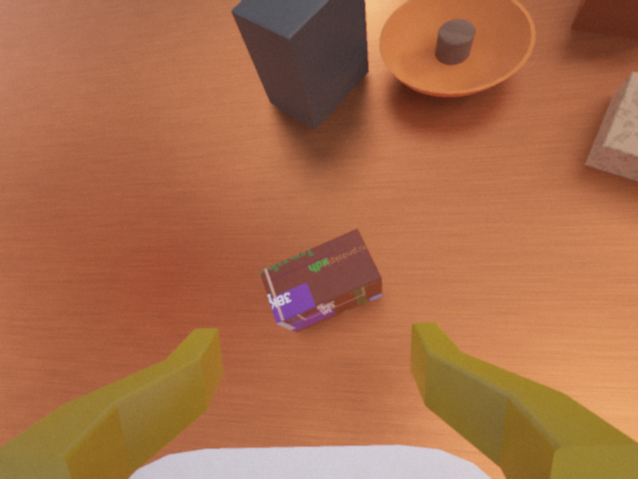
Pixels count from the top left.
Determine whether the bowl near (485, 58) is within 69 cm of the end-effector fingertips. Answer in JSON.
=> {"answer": true}
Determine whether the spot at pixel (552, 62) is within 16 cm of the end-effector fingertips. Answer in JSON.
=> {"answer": false}
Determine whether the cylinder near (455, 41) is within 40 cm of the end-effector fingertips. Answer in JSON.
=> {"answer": true}
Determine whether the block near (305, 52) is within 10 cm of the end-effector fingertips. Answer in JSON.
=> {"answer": false}
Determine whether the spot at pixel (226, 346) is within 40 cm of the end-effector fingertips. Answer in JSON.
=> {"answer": true}
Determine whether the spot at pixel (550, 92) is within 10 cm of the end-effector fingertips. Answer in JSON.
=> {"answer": false}
